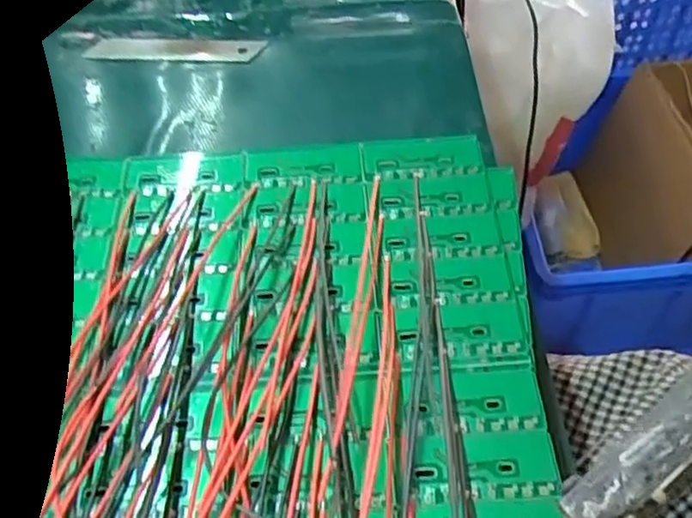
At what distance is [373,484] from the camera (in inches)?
7.83

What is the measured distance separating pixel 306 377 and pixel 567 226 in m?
0.971

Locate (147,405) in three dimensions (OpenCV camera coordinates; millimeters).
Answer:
(-63, 46, 217)

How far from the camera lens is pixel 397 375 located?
21.9 cm

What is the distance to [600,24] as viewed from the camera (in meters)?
0.792

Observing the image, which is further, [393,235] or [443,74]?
[443,74]

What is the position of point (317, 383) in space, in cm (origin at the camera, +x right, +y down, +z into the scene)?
(-0.9, 4.0, 21.8)

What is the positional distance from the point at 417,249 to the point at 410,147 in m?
0.051

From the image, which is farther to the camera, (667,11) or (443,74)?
(667,11)

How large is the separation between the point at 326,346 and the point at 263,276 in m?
0.037

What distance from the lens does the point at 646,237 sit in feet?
3.639

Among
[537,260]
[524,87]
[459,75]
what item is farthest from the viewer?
[537,260]

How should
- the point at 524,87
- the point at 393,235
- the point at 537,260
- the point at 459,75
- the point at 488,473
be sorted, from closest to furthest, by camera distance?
the point at 488,473, the point at 393,235, the point at 459,75, the point at 524,87, the point at 537,260

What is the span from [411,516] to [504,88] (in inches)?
25.19

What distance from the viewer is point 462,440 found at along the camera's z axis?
206mm

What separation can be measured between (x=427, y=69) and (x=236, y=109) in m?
0.102

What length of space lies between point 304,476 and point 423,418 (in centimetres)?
4.0

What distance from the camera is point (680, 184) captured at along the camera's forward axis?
1.068 meters

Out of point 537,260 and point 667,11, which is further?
point 667,11

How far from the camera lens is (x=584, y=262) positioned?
3.755 ft

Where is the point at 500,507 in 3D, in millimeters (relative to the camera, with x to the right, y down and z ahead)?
(44, 70, 192)

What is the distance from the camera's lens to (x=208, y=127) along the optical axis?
35.8cm

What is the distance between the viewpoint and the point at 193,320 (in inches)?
9.24
